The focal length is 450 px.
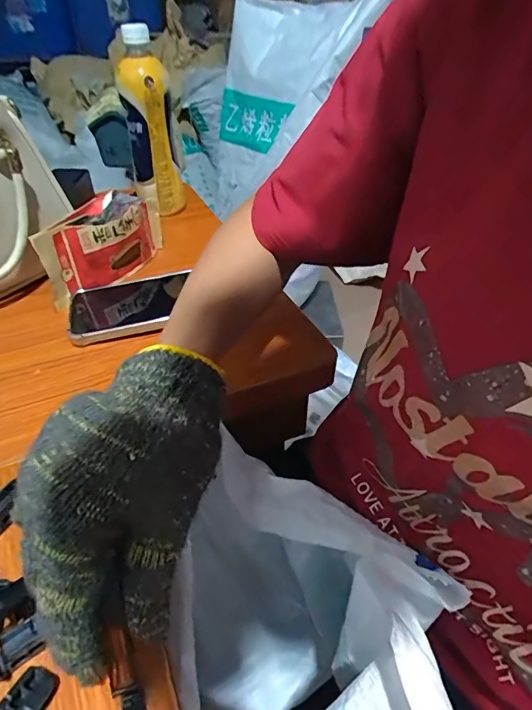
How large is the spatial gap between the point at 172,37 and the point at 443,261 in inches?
70.57

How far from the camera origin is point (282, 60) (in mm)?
978

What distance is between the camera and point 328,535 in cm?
28.3

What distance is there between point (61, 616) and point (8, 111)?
0.453 meters

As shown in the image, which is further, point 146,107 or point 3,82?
point 3,82

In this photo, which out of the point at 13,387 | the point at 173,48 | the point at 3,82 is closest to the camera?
the point at 13,387

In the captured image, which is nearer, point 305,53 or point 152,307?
point 152,307

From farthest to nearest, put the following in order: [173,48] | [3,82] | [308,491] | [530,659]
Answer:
[3,82], [173,48], [308,491], [530,659]

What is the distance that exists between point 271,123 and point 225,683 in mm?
1041

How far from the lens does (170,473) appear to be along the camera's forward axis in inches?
7.69

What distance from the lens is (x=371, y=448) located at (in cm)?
31.4

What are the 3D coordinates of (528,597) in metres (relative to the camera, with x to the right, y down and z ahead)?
(0.146, 0.135, 0.251)

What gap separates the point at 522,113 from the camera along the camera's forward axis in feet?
0.567

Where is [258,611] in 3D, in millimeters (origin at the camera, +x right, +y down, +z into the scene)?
(-8, 255, 448)

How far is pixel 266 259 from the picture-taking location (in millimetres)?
327

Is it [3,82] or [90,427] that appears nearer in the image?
[90,427]

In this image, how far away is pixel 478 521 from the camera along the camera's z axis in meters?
0.264

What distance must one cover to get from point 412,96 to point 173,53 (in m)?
1.676

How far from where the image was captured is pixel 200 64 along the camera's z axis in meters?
1.658

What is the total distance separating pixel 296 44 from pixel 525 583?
1054 millimetres

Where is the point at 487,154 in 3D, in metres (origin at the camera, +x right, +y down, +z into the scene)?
(0.092, -0.084, 0.188)

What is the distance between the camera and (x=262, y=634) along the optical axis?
44.5cm

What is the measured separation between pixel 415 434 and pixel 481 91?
6.59 inches
